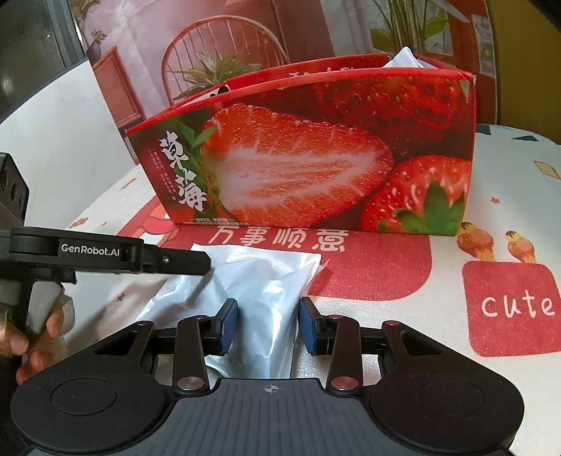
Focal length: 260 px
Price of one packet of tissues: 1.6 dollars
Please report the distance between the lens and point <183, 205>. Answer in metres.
Approx. 0.283 m
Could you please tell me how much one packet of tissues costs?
One packet of tissues costs 1.6 dollars.
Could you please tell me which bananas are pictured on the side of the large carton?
They're strawberries, not bananas.
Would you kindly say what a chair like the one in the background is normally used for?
Sitting on
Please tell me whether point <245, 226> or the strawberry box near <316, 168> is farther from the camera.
Point <245, 226>
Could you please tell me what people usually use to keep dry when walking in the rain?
An umbrella or raincoat
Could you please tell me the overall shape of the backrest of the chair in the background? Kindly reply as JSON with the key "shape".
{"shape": "rounded arch"}
